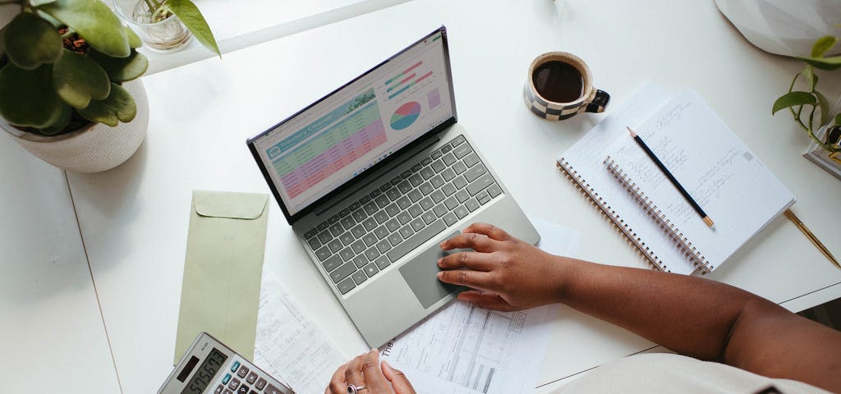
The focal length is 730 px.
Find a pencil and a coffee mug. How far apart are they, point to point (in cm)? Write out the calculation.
Pencil: at (671, 177), depth: about 100.0 cm
Coffee mug: at (562, 87), depth: about 102.4 cm
Gap in the image plane: about 19.2 cm
Depth gap = 102.4 - 100.0 = 2.4 cm
Straight-line distance = sqrt(gap in the image plane^2 + depth gap^2) = sqrt(19.2^2 + 2.4^2) = 19.3 cm
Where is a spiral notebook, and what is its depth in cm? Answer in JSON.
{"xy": [691, 167], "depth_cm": 100.9}
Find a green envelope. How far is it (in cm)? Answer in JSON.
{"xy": [222, 270], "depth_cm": 94.0}
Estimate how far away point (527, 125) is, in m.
1.036
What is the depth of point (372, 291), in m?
0.941
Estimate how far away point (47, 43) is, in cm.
73.9
